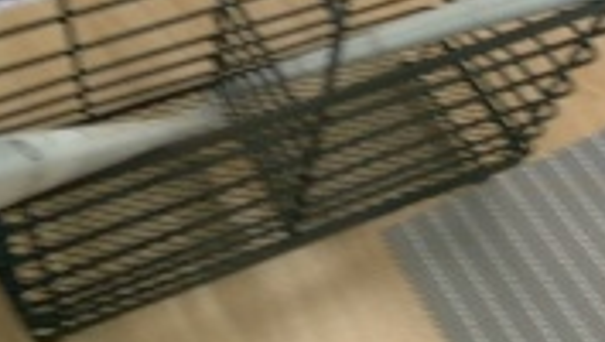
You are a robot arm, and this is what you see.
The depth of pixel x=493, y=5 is 23.0 cm.
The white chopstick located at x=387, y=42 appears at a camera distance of 25.4 cm.
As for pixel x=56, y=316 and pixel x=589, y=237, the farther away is pixel x=589, y=237.
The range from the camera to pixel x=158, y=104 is 33.6 cm.
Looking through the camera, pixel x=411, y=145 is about 33.6 cm away.
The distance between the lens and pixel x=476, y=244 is 31.8 cm.
